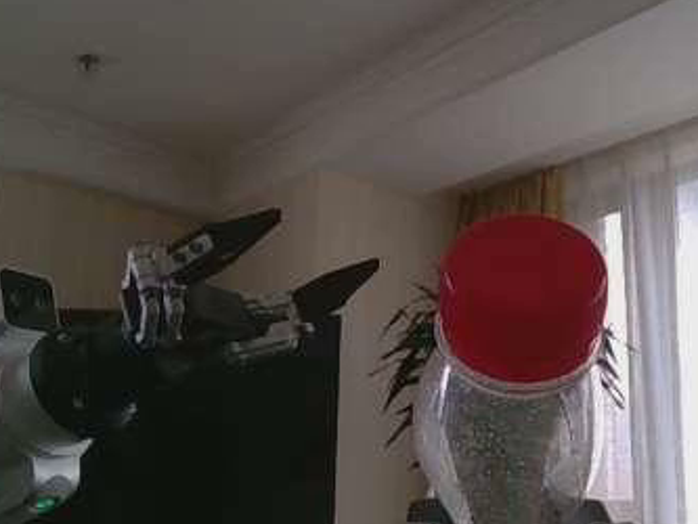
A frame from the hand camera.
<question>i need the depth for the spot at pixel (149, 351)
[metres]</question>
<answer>0.452 metres.</answer>
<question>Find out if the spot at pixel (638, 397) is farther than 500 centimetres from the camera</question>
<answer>No.</answer>
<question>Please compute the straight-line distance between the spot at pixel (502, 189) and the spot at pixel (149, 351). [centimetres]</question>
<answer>301.5 centimetres.</answer>
